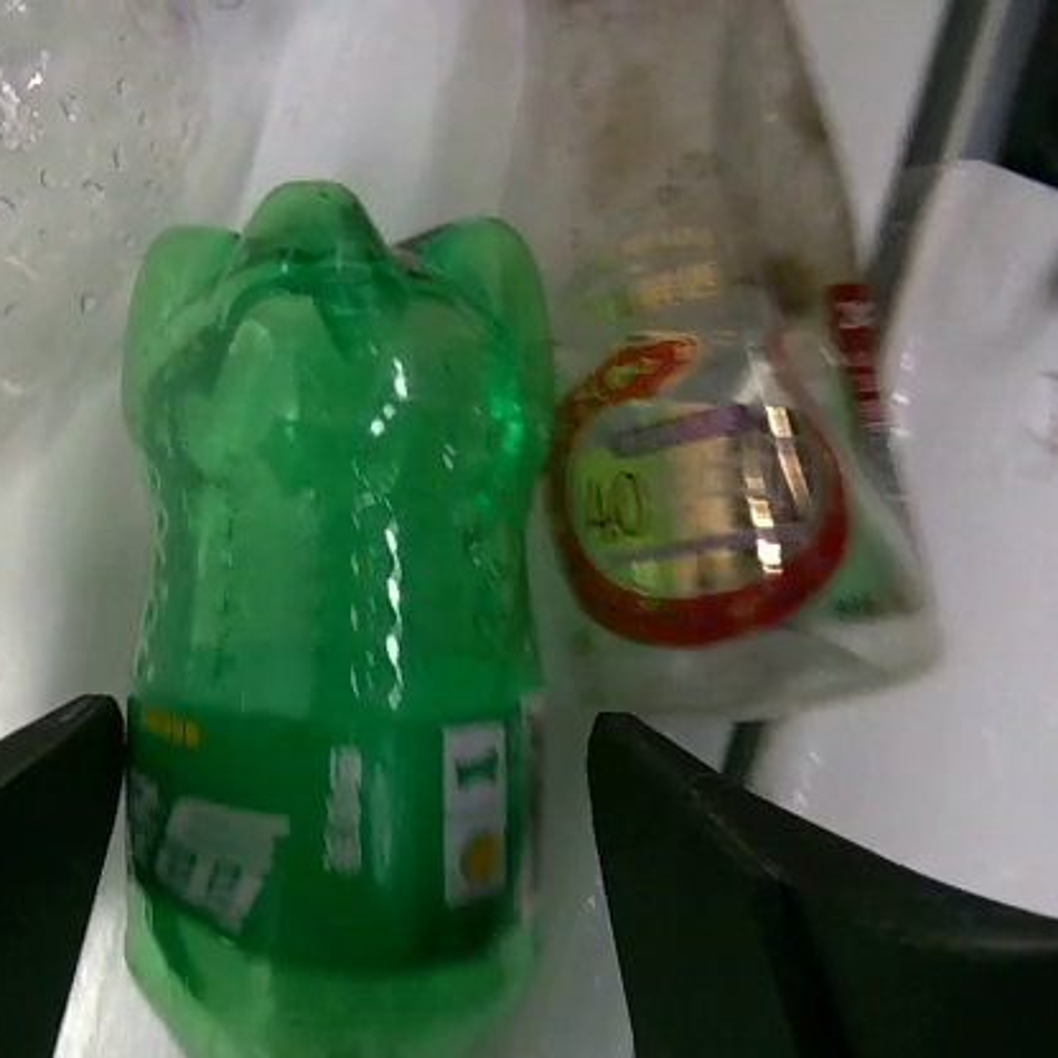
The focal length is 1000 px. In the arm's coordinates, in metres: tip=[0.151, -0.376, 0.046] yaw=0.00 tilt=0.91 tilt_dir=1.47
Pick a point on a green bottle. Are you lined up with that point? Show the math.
Green bottle: pixel (336, 764)
Where the gripper would land if lowered vertically: (351, 731)
Offset right in the image: about -0.004 m
Offset up in the image: about -0.001 m
Image right, in the arm's axes = (cos(yaw), sin(yaw)) = (cos(0.00), sin(0.00)) = (1.000, 0.000)
Image up, in the arm's axes = (-sin(yaw), cos(yaw)) = (0.000, 1.000)
Move = offset right * image right + offset up * image up = -0.004 * (1.000, 0.000) + (-0.001) * (0.000, 1.000) = (-0.004, -0.001) m
Target = tip + move = (0.151, -0.376) + (-0.004, -0.001) = (0.147, -0.377) m
Distance to move = sqrt((-0.004)^2 + (-0.001)^2) = 0.004 m
Lined up (within 0.02 m)? 0.004 < 0.02, so yes
